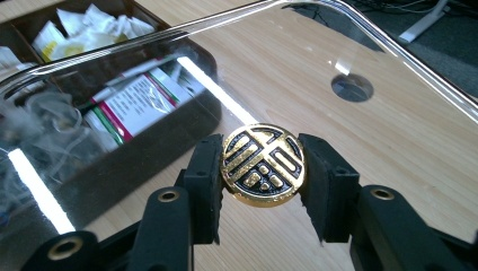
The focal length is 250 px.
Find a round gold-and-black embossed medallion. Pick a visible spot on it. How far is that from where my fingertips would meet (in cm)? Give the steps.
Where the fingertips would meet: at (258, 149), depth ≈ 11.2 cm
Round gold-and-black embossed medallion: at (263, 164), depth ≈ 8.9 cm
Forward = object depth - fingertip depth = 8.9 - 11.2 = -2.3 cm
Right of the fingertips ≈ 0.0 cm
Down from the fingertips ≈ 0.4 cm
Total distance = √(forward² + right² + down²) = √((-2.3)² + 0.0² + 0.4²) = 2.3 cm
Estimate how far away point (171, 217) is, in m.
0.059
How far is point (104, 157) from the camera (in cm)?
17.6
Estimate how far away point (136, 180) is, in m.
0.219
